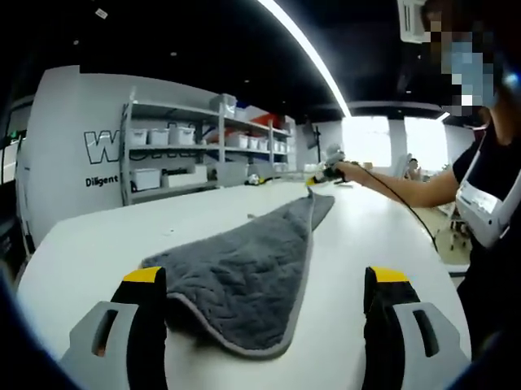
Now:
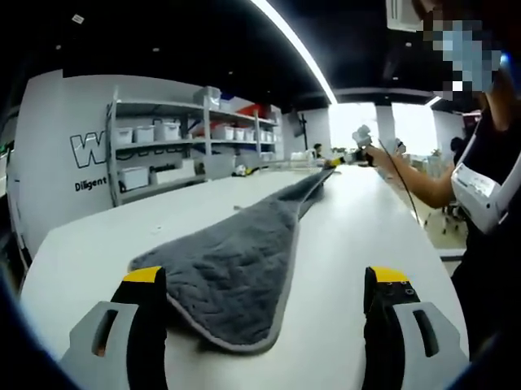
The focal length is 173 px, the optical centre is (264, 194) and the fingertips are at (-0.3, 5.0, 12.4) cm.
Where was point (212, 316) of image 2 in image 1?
[226, 321]
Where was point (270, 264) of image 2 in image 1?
[284, 272]
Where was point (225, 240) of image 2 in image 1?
[241, 247]
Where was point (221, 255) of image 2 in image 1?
[237, 261]
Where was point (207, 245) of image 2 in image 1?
[224, 251]
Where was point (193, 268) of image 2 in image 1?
[210, 272]
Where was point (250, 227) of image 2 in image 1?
[266, 236]
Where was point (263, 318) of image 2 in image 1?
[276, 324]
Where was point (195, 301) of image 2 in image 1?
[211, 305]
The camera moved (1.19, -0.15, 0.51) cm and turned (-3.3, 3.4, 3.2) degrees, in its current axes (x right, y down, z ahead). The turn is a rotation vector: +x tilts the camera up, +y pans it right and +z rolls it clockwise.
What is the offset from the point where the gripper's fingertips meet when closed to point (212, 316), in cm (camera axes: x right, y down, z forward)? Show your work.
Match in image 1: (226, 321)
Lens distortion: too large to triangulate
Depth ≈ 13.2 cm
Right of the camera ≈ -5.1 cm
Down from the camera ≈ 12.0 cm
Offset = (right, down, depth) − fingertips = (-5.1, 12.0, 13.2) − (-0.3, 5.0, 12.4) = (-4.8, 7.0, 0.8) cm
Would closing now pinch that exact spot? no
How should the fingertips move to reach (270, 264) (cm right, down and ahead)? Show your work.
Match in image 1: (284, 272)
Lens distortion: small
With the camera's turn undone = (284, 272) rotated by (3.3, -3.4, -3.2) degrees = (277, 259)
Parallax in x = 277 − 270 = 7 px, too small to triangulate
Depth ≈ 22.2 cm
Right of the camera ≈ 0.9 cm
Down from the camera ≈ 9.6 cm
Offset = (right, down, depth) − fingertips = (0.9, 9.6, 22.2) − (-0.3, 5.0, 12.4) = (1.2, 4.6, 9.8) cm
Would closing now pinch that exact spot? no
